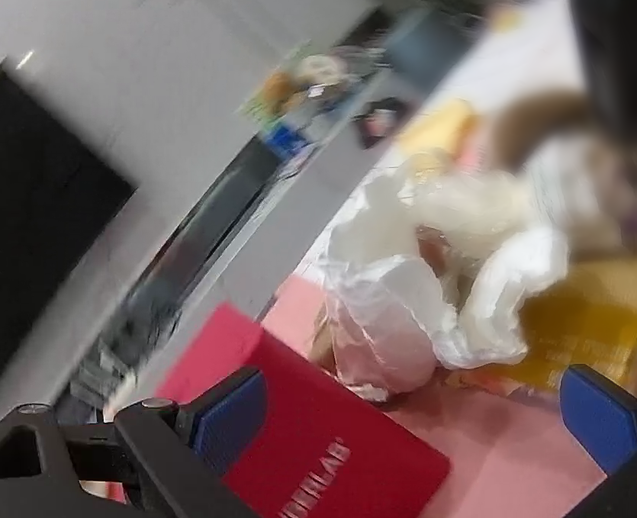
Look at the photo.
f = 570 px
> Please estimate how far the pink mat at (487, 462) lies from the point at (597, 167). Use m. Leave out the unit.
0.15
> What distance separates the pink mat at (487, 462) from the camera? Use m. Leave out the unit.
0.25
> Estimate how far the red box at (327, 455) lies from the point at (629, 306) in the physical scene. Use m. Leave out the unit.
0.16
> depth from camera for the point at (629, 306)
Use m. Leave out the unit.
0.23
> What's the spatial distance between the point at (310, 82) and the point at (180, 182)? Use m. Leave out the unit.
0.60
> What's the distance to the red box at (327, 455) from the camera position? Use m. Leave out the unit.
0.27
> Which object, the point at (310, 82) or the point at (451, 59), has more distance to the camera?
point at (310, 82)
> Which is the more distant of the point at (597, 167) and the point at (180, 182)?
point at (180, 182)
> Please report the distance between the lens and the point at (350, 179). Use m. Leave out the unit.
1.91
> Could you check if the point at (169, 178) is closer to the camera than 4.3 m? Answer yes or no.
Yes.
